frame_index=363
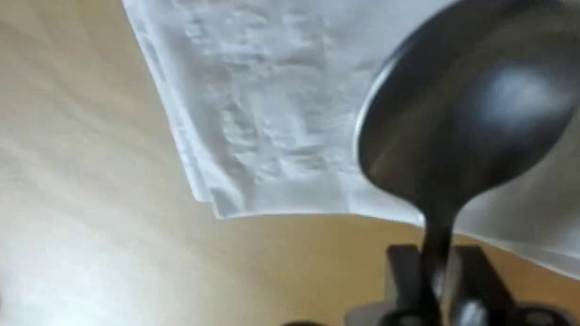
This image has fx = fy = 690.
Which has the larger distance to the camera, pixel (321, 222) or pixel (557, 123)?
Pixel (321, 222).

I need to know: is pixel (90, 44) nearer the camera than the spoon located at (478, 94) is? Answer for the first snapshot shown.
No.

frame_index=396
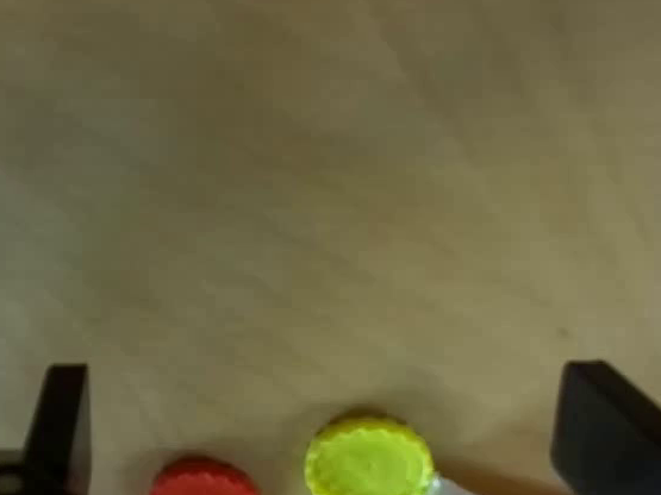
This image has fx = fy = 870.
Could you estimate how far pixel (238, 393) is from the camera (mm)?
About 217 millimeters.

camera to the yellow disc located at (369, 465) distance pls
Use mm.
About 225 millimeters.

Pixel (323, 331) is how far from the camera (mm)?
About 208 millimeters.

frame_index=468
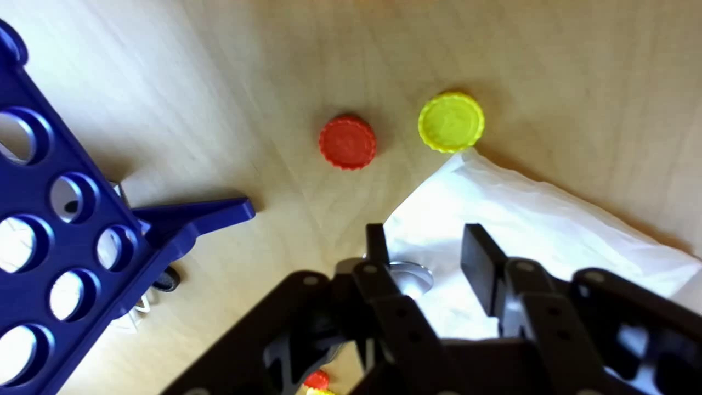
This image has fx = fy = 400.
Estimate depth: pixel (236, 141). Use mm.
About 243 millimeters.

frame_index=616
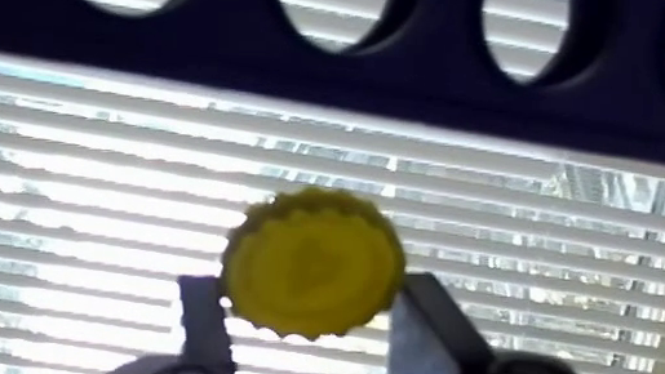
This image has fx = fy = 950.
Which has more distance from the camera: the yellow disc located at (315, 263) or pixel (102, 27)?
The yellow disc located at (315, 263).

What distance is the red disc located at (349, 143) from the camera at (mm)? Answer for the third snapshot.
About 222 millimeters.

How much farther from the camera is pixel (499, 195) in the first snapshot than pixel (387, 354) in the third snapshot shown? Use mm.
107 millimeters.

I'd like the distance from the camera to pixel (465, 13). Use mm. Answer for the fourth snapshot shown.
About 163 millimeters.

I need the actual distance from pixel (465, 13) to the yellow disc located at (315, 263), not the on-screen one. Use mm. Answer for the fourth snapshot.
About 48 millimeters.

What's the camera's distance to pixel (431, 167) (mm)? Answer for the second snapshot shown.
About 186 millimeters.

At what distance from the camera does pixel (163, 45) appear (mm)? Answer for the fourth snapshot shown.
About 145 millimeters.

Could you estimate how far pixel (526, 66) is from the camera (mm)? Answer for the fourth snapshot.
About 811 millimeters.

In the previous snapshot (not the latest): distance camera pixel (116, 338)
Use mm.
About 448 millimeters.

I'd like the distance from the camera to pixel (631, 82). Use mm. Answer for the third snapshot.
About 178 millimeters.

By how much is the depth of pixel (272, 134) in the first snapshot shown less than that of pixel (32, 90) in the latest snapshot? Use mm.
507 millimeters.

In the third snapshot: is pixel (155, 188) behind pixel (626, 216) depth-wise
Yes.

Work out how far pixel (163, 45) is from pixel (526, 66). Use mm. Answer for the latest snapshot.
About 693 millimeters.

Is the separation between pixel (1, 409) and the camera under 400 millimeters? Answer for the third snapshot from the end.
Yes.

